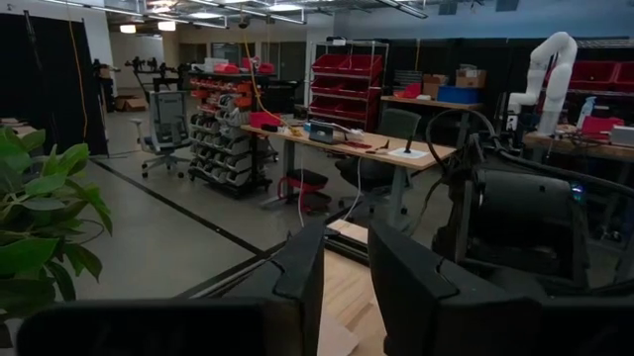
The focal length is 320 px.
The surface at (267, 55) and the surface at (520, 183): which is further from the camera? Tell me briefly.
The surface at (267, 55) is the farther one.
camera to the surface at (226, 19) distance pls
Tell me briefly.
It's 5.27 m away.
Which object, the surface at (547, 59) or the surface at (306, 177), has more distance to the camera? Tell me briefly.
the surface at (306, 177)
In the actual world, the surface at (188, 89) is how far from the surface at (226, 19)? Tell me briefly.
Around 2.39 m, point to point.
